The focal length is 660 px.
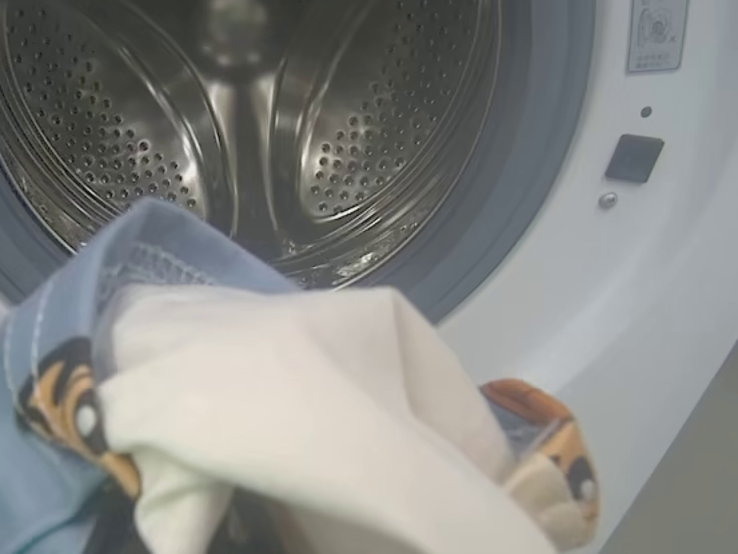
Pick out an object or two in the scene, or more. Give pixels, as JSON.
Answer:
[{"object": "clothes", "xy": [283, 465]}]

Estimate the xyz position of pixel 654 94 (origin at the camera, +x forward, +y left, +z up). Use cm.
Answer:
(34.7, -12.6, 8.2)

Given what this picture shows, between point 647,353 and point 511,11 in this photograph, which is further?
point 647,353

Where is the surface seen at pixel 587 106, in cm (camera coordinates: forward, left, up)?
(34.5, -9.7, 7.7)

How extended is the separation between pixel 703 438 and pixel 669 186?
0.76 meters

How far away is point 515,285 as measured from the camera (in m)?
0.39

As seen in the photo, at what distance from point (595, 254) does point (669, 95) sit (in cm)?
8.2

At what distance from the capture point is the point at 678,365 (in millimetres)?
410

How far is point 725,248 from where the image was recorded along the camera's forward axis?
37.7cm

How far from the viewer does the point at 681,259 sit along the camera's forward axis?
14.84 inches

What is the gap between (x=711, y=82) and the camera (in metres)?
0.34

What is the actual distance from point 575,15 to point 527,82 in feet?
0.10

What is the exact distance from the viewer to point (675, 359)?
1.338 feet

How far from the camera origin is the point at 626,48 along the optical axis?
33.5 cm

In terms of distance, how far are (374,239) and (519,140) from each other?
90mm

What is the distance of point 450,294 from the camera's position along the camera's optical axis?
379 millimetres
